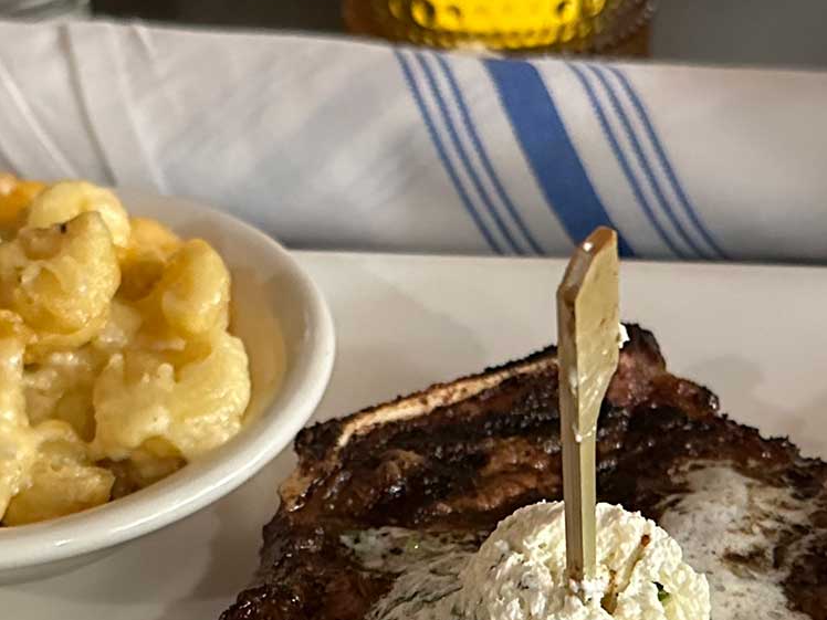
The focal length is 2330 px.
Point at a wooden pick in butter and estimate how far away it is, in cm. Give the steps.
Pixel: (585, 382)
Endpoints: (576, 577), (598, 228)
Span in the image = sqrt((598 - 576)^2 + (577 - 228)^2) = 350 px
Real span ≈ 4.8 cm
Depth = focal length * real span / span in the image = 2330 * 4.8 / 350 = 32.0 cm
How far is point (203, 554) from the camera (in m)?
0.43
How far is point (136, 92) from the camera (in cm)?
49.3
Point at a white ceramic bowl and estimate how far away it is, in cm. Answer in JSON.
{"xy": [1, 550], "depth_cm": 38.7}
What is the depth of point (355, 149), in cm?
48.6
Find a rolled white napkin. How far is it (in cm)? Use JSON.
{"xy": [450, 139], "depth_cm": 48.2}
